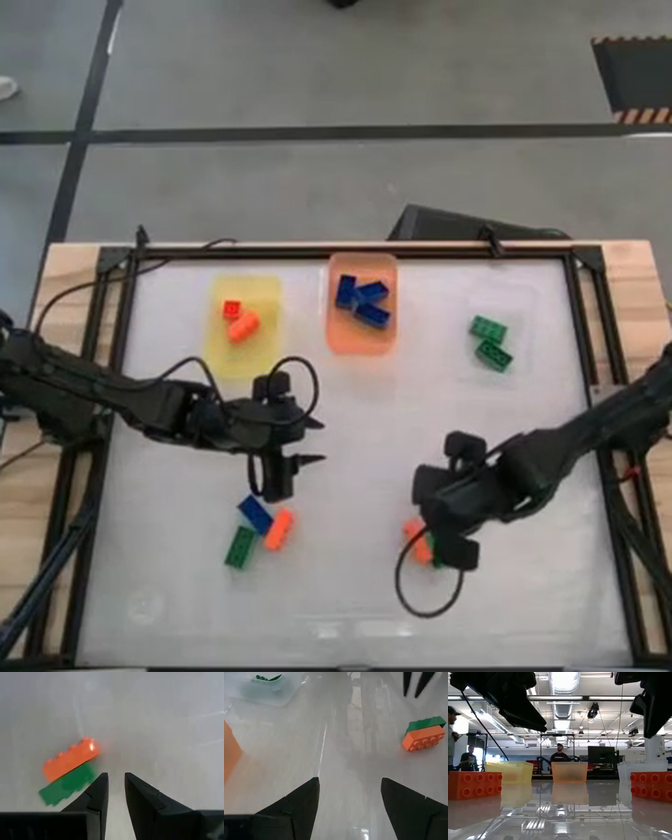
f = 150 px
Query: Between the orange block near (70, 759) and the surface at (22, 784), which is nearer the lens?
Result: The orange block near (70, 759).
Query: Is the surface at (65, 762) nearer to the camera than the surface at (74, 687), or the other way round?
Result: The surface at (65, 762).
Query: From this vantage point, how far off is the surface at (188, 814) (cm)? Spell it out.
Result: Four centimetres.
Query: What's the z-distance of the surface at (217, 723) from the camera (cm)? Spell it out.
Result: Twenty centimetres.
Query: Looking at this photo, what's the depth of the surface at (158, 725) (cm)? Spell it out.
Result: Twenty centimetres.
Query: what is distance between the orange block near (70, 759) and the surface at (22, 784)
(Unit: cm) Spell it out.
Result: Nine centimetres.
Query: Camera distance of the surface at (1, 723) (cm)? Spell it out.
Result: Twenty centimetres.
